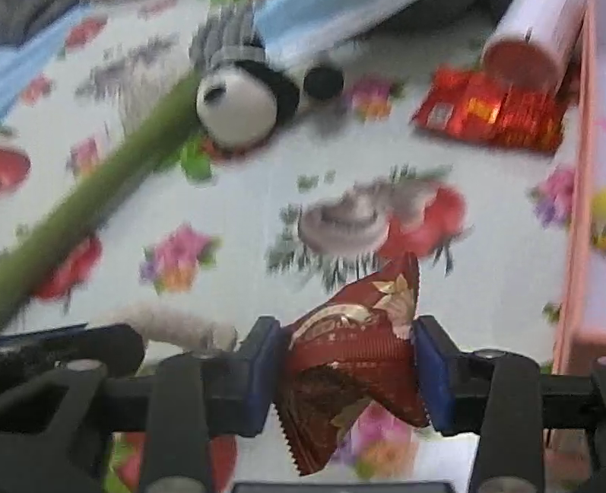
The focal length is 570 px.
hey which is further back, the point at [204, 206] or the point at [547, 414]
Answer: the point at [204, 206]
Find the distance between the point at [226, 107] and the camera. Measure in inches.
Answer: 15.2 inches
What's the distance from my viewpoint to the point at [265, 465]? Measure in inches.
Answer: 10.1 inches
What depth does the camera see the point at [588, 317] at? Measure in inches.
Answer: 9.8 inches
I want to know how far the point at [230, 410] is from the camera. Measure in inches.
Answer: 4.2 inches
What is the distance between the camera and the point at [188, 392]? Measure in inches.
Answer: 3.7 inches
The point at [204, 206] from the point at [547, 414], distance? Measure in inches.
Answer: 12.8 inches
